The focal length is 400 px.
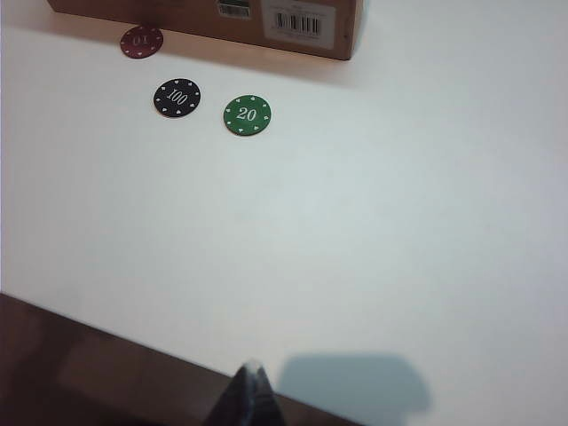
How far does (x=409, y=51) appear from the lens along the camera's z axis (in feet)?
1.131

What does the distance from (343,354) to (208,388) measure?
0.084 m

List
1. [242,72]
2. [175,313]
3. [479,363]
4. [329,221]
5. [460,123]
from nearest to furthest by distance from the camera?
[479,363], [175,313], [329,221], [460,123], [242,72]

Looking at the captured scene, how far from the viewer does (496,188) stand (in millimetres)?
287

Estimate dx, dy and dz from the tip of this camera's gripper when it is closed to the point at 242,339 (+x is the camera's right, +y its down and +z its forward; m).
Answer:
(-0.020, 0.043, 0.158)

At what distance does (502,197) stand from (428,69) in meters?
0.124

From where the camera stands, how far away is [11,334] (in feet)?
0.859

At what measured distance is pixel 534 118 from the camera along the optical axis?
12.17 inches

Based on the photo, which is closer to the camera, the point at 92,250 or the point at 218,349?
the point at 218,349

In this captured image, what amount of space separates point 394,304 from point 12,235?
10.74 inches

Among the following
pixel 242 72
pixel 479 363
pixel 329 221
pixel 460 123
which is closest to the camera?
pixel 479 363

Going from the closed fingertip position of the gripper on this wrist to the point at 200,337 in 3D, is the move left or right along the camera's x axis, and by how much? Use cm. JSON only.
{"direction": "left", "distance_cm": 4.7}

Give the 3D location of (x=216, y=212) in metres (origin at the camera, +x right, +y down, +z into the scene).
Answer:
(-0.052, 0.001, 0.292)

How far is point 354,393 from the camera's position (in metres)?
0.237

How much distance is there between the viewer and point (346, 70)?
1.116 ft

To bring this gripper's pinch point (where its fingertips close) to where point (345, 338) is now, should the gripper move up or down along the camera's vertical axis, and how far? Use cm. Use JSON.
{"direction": "down", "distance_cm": 4.1}

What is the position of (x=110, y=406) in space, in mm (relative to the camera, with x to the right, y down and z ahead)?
(-106, 116, 240)

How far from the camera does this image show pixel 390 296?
259 millimetres

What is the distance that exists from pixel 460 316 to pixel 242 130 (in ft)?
0.669

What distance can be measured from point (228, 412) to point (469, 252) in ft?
0.753

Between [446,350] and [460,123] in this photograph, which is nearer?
[446,350]

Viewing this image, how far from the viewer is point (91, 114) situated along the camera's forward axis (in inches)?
13.25

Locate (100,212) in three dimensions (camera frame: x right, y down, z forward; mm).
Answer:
(-138, 1, 298)

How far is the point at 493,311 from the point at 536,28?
25.3cm

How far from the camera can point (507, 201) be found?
0.925 ft

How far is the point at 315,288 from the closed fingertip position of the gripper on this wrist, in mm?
171

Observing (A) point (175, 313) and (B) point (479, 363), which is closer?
(B) point (479, 363)
